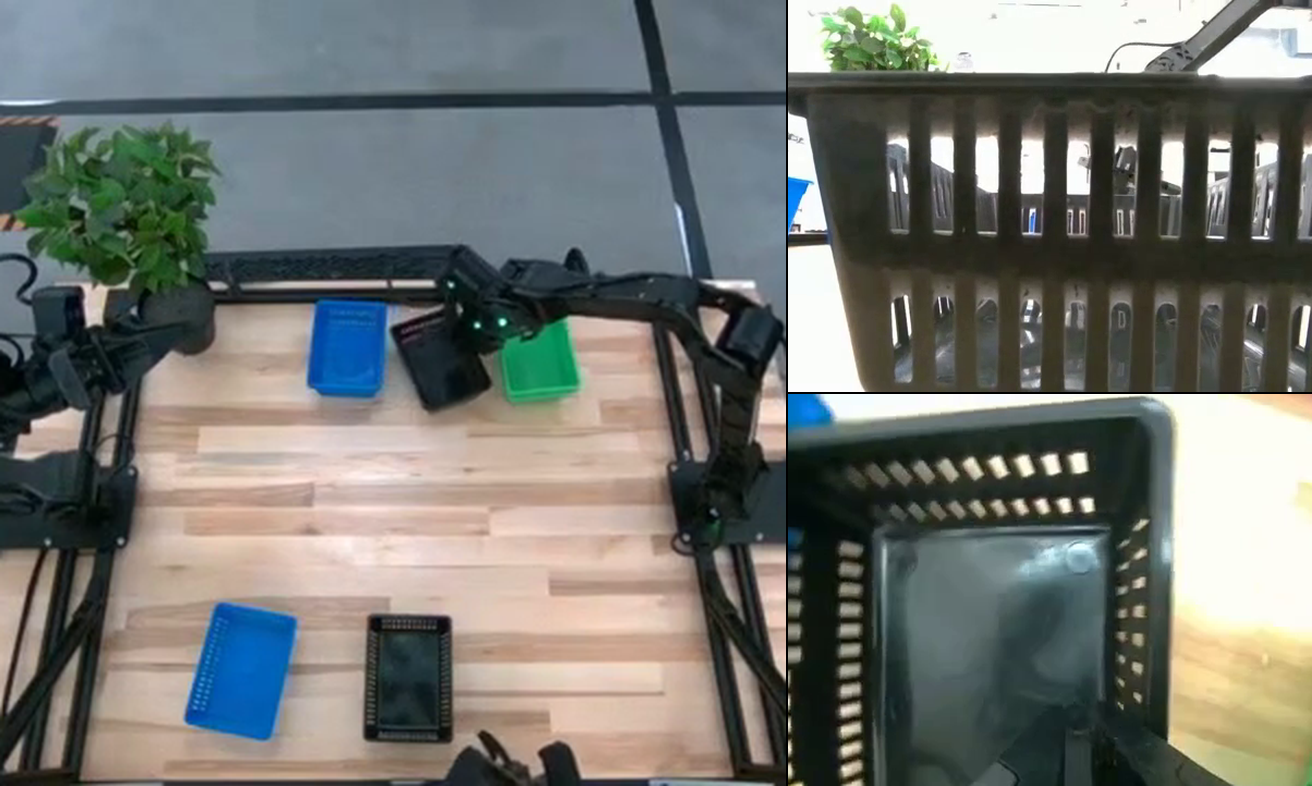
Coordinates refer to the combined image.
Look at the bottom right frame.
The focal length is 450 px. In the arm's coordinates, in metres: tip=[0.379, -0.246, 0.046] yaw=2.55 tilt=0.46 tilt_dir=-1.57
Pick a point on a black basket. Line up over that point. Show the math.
Black basket: at (960, 616)
Going straight down, the gripper lands at: (1100, 700)
Offset right in the image ≈ -0.051 m
Offset up in the image ≈ 0.029 m
Image right, in the arm's axes = (cos(yaw), sin(yaw)) = (cos(2.55), sin(2.55)) = (-0.830, 0.558)
Image up, in the arm's axes = (-sin(yaw), cos(yaw)) = (-0.558, -0.830)
Move = offset right × image right + offset up × image up = -0.051 × (-0.830, 0.558) + 0.029 × (-0.558, -0.830) = (0.026, -0.053) m
Goal = tip + move = (0.379, -0.246) + (0.026, -0.053) = (0.405, -0.299) m
Distance to move = √(0.026² + (-0.053)²) = 0.059 m
Lined up before moving (within 0.02 m)? 0.059 ≥ 0.02, so no
